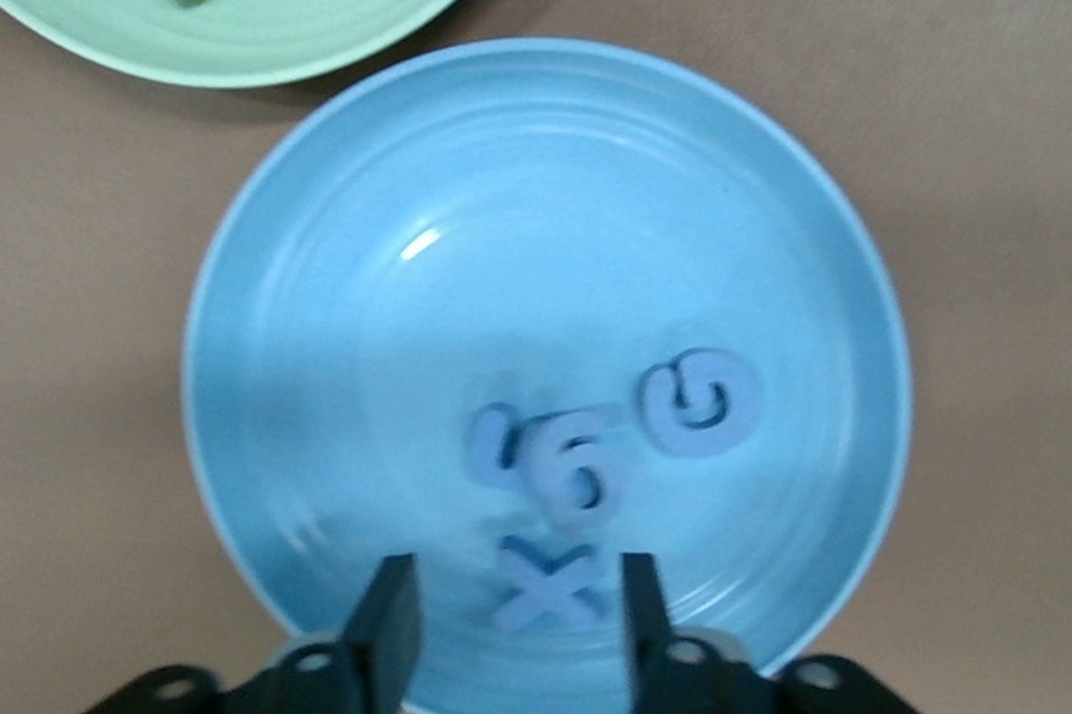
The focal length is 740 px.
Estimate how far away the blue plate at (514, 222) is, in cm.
21.1
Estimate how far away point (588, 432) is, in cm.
22.5
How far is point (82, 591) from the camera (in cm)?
26.3
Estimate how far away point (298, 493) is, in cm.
23.4
